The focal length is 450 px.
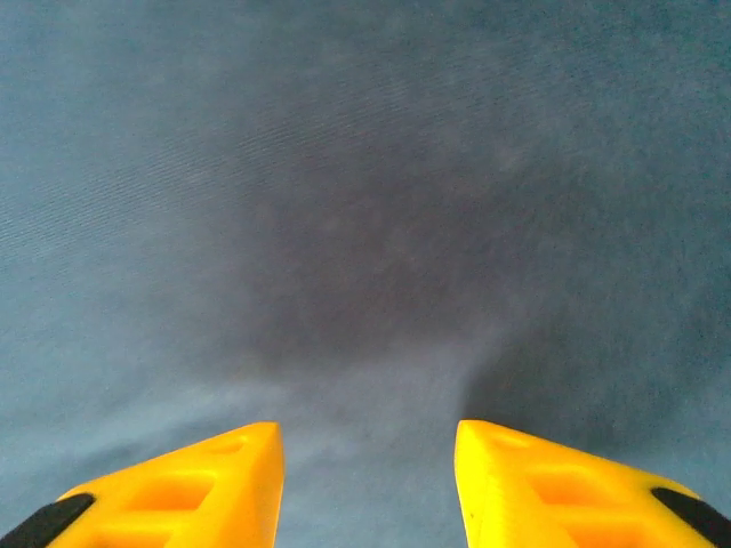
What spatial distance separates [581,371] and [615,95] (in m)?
0.049

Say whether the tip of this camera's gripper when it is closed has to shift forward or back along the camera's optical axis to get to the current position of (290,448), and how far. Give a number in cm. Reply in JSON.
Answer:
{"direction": "forward", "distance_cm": 2.0}

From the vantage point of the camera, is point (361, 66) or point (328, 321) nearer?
point (361, 66)

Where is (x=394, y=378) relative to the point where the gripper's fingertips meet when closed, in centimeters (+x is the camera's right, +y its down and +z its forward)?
(0.6, -1.3, 0.3)

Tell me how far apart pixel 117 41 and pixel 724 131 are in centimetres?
9.7

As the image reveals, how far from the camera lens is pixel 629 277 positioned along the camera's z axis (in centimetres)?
7.5

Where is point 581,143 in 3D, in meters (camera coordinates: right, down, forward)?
(0.034, -0.020, 0.068)

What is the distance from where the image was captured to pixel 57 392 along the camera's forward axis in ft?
0.413

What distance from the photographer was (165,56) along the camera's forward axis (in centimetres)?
7.7

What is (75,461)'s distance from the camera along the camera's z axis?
0.456 ft

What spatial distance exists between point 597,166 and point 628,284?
0.84 inches

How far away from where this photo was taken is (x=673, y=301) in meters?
0.075

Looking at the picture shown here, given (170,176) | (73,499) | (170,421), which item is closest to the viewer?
(73,499)

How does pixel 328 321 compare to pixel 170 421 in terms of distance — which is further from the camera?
pixel 170 421

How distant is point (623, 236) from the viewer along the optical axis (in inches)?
2.84

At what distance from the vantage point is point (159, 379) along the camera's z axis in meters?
0.113

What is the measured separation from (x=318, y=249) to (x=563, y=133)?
46 mm

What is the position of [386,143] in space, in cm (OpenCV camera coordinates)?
(0.4, -2.2, 7.4)

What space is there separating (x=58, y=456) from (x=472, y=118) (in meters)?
0.156

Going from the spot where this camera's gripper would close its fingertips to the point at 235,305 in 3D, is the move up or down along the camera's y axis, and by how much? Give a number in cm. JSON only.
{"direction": "up", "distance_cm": 2.9}

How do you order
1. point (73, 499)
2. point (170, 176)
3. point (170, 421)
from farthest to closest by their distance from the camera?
point (170, 421)
point (170, 176)
point (73, 499)

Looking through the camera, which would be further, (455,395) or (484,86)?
(455,395)

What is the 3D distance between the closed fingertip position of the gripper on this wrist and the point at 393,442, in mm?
13

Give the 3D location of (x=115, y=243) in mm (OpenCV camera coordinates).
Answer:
(-53, -7, 97)

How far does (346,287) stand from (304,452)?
0.164 ft

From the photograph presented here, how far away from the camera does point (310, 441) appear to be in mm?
110

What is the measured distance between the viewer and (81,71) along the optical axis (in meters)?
0.082
